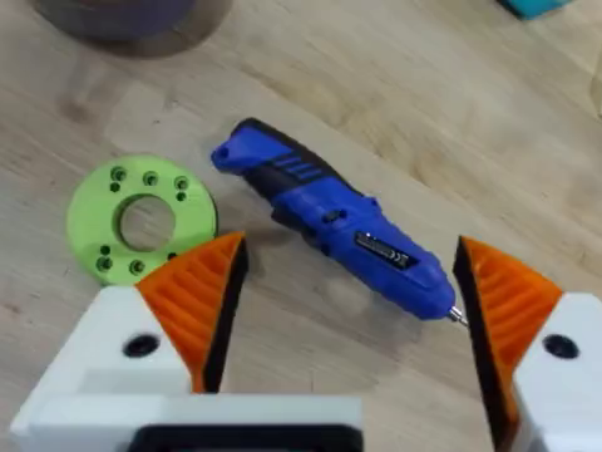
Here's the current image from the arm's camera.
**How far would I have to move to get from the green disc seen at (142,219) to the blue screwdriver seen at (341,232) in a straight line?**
0.138 m

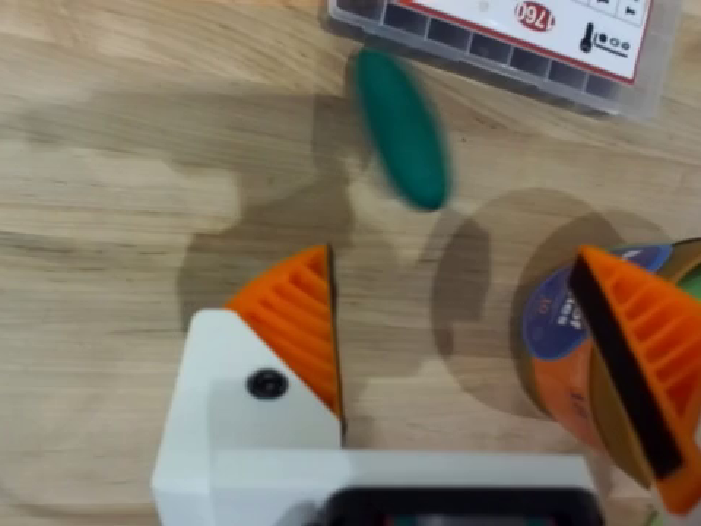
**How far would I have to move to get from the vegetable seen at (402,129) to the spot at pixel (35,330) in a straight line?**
0.207 m

